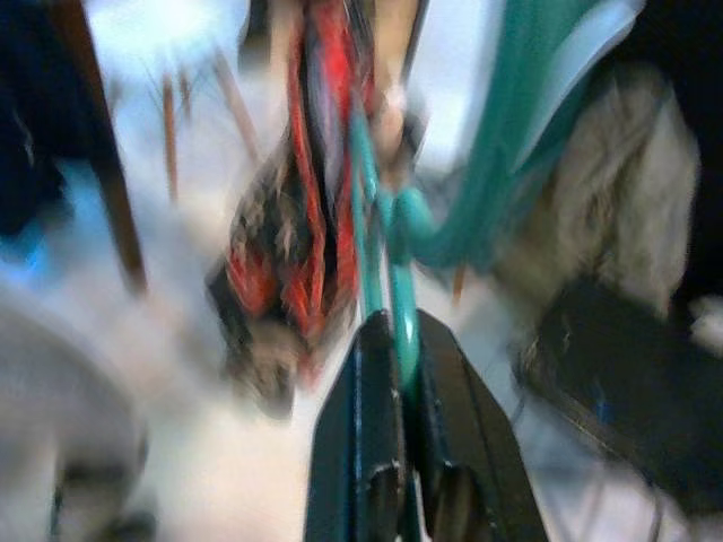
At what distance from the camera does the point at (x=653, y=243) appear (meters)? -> 1.024 meters
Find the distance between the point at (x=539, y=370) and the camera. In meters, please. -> 0.840 meters
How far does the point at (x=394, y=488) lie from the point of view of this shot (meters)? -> 0.065 meters
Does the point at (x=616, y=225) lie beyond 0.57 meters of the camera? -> Yes
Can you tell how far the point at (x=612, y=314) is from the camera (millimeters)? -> 904 millimeters
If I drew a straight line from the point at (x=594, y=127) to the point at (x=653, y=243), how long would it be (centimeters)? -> 29.3 centimeters
